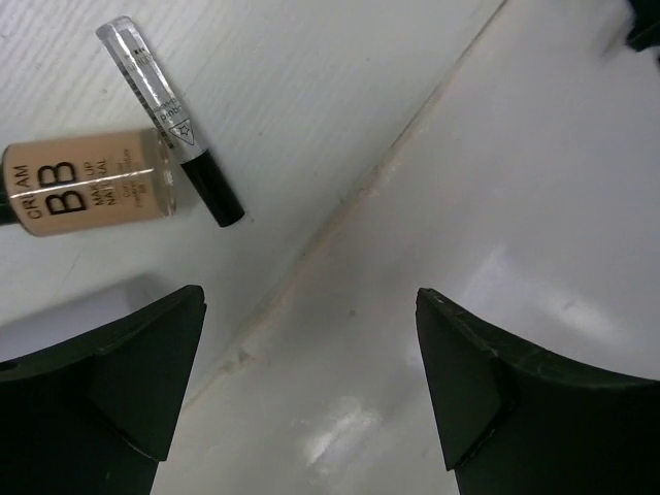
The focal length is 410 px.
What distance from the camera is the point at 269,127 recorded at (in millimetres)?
186

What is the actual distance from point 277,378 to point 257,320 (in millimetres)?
42

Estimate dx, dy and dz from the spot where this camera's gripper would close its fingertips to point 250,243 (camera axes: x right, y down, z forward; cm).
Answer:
(-3.1, -2.1, 5.6)

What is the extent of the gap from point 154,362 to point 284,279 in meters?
0.11

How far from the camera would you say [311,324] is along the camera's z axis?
0.23 metres

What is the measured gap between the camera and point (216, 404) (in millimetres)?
235

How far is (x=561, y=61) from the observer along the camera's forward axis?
8.24 inches

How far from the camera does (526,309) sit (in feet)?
0.90

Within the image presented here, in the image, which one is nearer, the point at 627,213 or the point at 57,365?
the point at 57,365

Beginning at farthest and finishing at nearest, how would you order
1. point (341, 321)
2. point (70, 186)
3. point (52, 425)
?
point (341, 321) → point (70, 186) → point (52, 425)

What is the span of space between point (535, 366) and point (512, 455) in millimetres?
17

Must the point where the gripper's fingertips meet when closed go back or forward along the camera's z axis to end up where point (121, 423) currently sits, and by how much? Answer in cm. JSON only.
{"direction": "back", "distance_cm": 5.7}

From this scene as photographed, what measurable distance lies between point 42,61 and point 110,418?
0.14 meters

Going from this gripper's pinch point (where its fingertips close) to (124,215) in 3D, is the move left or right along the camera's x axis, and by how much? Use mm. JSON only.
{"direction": "left", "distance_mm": 70}

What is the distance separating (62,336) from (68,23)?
126 mm

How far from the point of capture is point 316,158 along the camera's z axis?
19.7 cm

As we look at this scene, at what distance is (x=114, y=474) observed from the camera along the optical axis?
3.53 inches

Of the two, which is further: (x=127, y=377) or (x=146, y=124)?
(x=146, y=124)

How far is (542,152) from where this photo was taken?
22.7cm

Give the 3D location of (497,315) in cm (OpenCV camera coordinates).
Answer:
(11.6, 4.2, 26.7)

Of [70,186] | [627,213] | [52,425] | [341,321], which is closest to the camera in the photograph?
[52,425]

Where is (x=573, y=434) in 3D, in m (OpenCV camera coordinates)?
(0.035, 0.026, 0.056)

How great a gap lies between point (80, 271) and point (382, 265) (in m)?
0.15

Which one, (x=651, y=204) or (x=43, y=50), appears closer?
(x=43, y=50)

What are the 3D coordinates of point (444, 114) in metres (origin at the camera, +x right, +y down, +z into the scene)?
(0.062, -0.069, 0.204)

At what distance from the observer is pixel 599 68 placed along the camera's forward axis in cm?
21.7

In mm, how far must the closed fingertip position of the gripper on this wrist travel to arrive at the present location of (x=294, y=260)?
68
